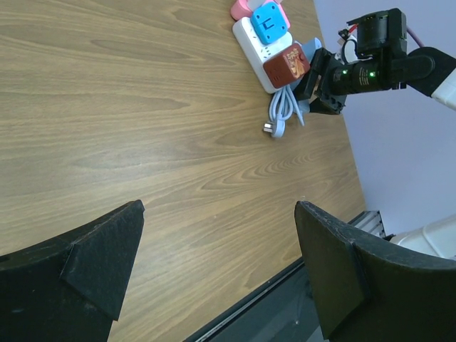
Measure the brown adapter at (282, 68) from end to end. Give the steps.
Physical size ~ 7.6 cm
Edges: (268, 78), (304, 55)
Size in the image = sqrt((304 - 268)**2 + (78 - 55)**2) = 43 px
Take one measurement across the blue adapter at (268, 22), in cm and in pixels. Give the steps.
Physical size ~ 6.0 cm
Edges: (254, 31), (282, 15)
Size in the image = sqrt((282 - 254)**2 + (31 - 15)**2) = 32 px
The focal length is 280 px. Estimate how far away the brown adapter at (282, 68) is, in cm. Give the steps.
Distance from the camera = focal length * physical size / size in the image = 280 * 7.6 / 43 = 49.5 cm
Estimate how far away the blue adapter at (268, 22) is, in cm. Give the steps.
Distance from the camera = focal length * physical size / size in the image = 280 * 6.0 / 32 = 52.5 cm
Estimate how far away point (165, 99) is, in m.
0.402
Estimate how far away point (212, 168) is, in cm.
44.0
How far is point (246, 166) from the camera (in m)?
0.495
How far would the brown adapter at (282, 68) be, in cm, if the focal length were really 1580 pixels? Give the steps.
Distance from the camera = focal length * physical size / size in the image = 1580 * 7.6 / 43 = 279.3 cm
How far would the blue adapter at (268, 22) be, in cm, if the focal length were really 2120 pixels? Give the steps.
Distance from the camera = focal length * physical size / size in the image = 2120 * 6.0 / 32 = 397.5 cm
